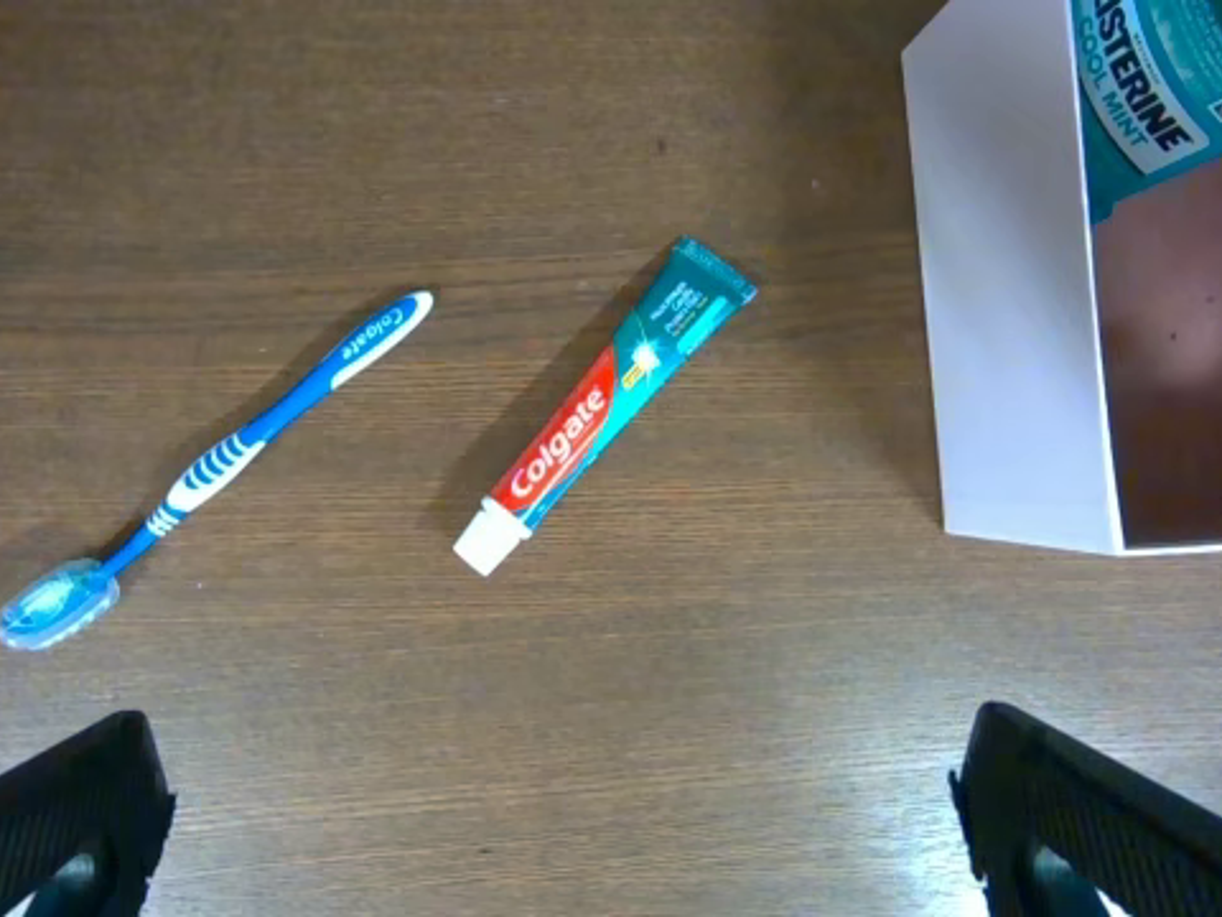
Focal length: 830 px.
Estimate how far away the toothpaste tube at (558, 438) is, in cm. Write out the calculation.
True size ≈ 14.3 cm
Edge pixels: (456, 549), (721, 263)
Size in pixels = √((721 − 456)² + (549 − 263)²) = 390 px
Depth = focal length × true size ÷ size in pixels = 830 × 14.3 ÷ 390 = 30.4 cm
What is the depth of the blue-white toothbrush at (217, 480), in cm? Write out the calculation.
True size ≈ 17.9 cm
Edge pixels: (8, 645), (419, 323)
Size in pixels = √((419 − 8)² + (645 − 323)²) = 522 px
Depth = focal length × true size ÷ size in pixels = 830 × 17.9 ÷ 522 = 28.5 cm
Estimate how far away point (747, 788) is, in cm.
31.2
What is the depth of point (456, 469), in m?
0.306
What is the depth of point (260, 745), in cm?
30.0
